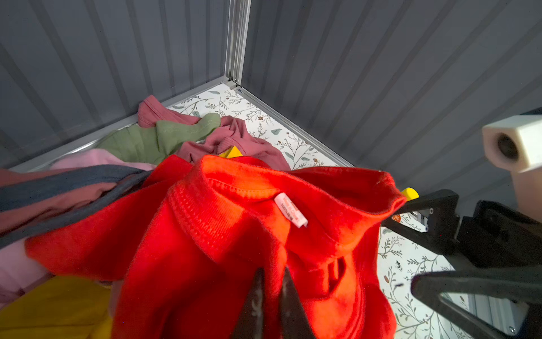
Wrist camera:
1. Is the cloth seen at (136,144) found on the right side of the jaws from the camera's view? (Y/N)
N.
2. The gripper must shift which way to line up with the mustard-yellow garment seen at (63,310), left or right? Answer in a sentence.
Relative to my fingers, the mustard-yellow garment seen at (63,310) is on my left.
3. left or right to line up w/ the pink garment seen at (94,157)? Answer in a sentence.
Relative to the gripper, the pink garment seen at (94,157) is on the left.
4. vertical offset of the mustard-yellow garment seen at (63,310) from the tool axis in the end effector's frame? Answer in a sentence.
The up/down offset of the mustard-yellow garment seen at (63,310) from the tool axis, in the gripper frame, is 8.3 cm down.
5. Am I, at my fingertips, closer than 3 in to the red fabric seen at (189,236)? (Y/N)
Y.
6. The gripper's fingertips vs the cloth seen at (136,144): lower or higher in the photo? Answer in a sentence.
The gripper's fingertips are lower in the photo.
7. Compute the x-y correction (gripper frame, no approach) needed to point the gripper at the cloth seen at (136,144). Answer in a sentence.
The alignment correction needed for the cloth seen at (136,144) in the gripper's own frame is 23.2 cm left and 2.5 cm down.
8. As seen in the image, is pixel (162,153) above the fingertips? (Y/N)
Y.
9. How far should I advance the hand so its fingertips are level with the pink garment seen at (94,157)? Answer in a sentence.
For the fingertips to be even with the pink garment seen at (94,157), the arm must advance 18.4 cm.
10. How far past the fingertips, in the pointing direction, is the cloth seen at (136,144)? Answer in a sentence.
The approach depth from the fingertips to the cloth seen at (136,144) is about 25.8 cm.
